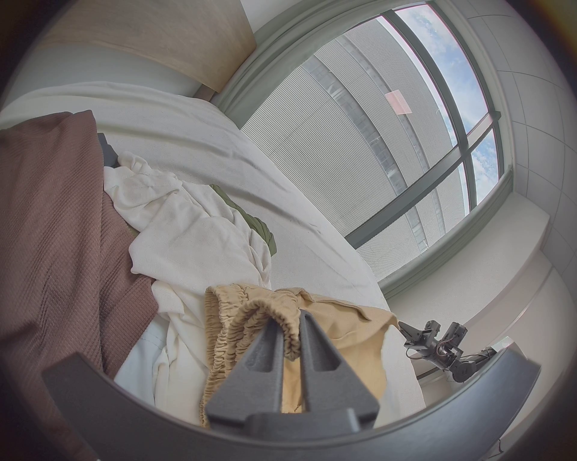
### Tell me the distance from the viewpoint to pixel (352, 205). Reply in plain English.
Pixel (352, 205) appears at a camera distance of 1285 mm.

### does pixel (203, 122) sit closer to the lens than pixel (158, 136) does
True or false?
False.

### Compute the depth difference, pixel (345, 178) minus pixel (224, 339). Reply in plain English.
Pixel (345, 178) sits deeper in the scene than pixel (224, 339), by 1067 mm.

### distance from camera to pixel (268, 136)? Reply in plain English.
From the look of it, pixel (268, 136) is 974 mm from the camera.

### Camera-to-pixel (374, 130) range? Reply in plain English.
Along the camera's viewing axis, pixel (374, 130) is 961 mm out.

